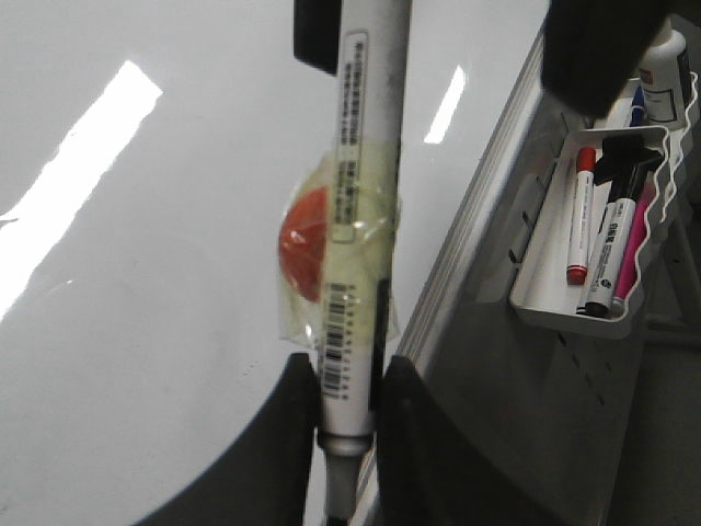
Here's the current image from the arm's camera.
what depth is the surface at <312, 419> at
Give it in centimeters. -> 9.1 centimeters.
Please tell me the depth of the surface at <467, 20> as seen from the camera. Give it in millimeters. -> About 367 millimeters.
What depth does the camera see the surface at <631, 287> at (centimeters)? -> About 39.0 centimeters from the camera.
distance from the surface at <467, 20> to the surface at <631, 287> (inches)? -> My estimate is 8.7 inches.
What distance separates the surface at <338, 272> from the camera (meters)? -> Roughly 0.104 meters.
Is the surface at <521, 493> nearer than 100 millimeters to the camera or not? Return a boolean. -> true
